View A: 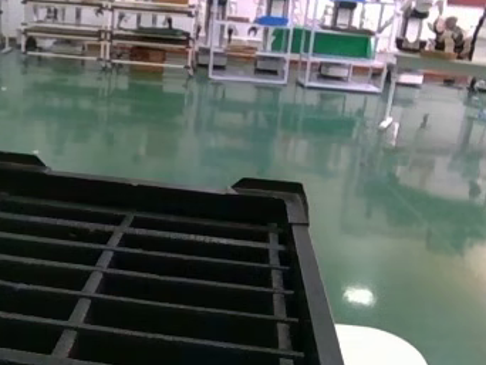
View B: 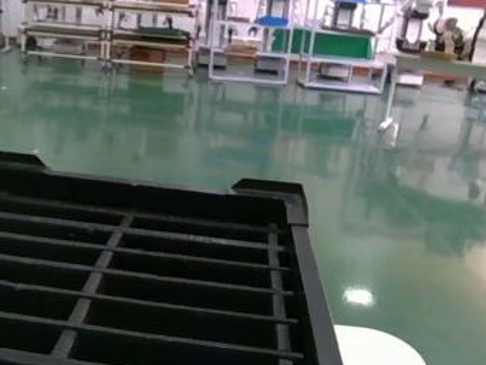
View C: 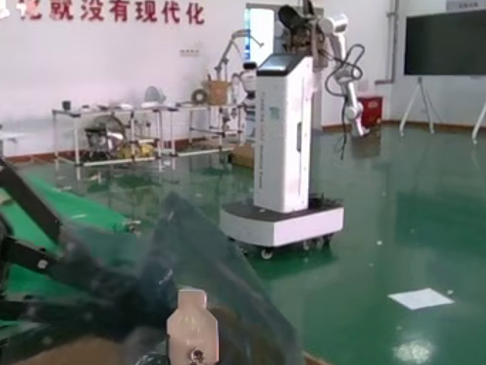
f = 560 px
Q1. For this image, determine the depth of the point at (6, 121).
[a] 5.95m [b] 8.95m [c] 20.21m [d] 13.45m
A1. a

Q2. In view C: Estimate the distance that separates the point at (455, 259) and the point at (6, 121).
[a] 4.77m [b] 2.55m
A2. a

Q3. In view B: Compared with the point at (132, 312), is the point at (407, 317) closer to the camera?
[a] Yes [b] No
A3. b

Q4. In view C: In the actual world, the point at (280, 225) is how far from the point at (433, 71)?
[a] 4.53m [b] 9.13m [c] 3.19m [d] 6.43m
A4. a

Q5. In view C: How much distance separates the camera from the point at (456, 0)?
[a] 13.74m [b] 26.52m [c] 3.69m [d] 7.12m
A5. d

